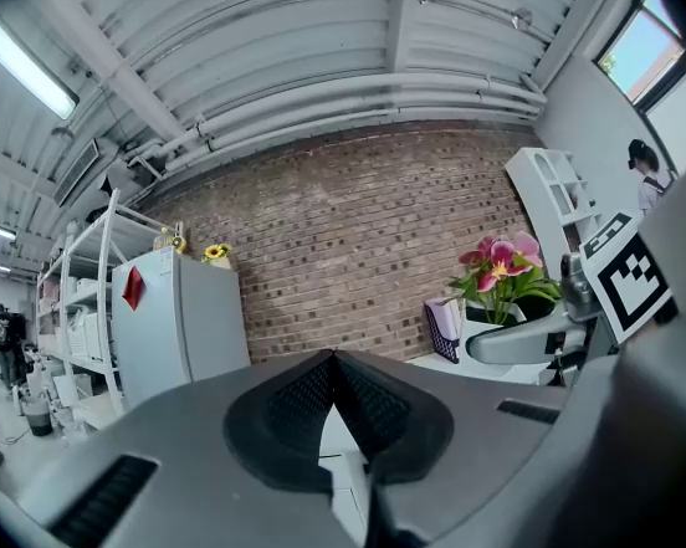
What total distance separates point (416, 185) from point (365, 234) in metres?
0.558

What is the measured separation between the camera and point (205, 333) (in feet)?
2.375

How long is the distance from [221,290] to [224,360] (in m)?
0.374

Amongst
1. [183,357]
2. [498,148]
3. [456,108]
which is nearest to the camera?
[183,357]

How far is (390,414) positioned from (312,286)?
3.679ft

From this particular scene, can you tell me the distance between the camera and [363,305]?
1.143 metres

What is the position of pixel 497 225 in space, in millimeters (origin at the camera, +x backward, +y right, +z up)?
(-1188, 1203, 351)

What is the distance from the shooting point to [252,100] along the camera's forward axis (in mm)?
1100

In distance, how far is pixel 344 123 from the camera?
132.1 centimetres

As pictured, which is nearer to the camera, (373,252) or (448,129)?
(373,252)

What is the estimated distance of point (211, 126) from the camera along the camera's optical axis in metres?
0.920

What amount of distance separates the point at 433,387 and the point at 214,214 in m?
1.694

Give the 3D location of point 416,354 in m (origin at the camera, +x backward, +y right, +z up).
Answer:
(-1.089, 0.456, -0.506)

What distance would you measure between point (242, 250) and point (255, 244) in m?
0.105

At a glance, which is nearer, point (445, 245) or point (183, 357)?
point (183, 357)

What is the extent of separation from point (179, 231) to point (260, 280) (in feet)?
2.689

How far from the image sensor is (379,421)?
7.3 cm

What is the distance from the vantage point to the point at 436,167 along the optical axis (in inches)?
49.97

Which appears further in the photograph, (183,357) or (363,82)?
(363,82)

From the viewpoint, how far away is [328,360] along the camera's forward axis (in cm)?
10.2

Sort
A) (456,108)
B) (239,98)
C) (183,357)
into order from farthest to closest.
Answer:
(456,108)
(239,98)
(183,357)

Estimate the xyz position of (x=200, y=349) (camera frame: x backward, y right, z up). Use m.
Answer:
(-0.666, -0.604, -0.338)

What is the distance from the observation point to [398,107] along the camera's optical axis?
1180mm
